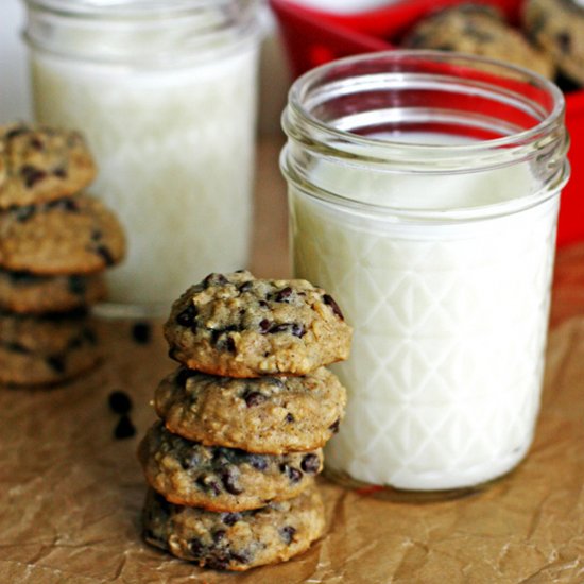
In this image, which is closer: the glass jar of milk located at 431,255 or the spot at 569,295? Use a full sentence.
Looking at the glass jar of milk located at 431,255 and the spot at 569,295, the camera sits closer to the glass jar of milk located at 431,255.
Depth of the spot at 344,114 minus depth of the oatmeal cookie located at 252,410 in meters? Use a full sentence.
Relative to the oatmeal cookie located at 252,410, the spot at 344,114 is further back by 0.067 m.
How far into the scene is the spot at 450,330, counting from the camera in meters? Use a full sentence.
The spot at 450,330 lies at roughly 0.384 m from the camera.
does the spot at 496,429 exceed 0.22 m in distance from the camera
Yes
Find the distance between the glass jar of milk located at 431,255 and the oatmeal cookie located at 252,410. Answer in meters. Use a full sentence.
The segment joining the glass jar of milk located at 431,255 and the oatmeal cookie located at 252,410 has a length of 0.059 m.
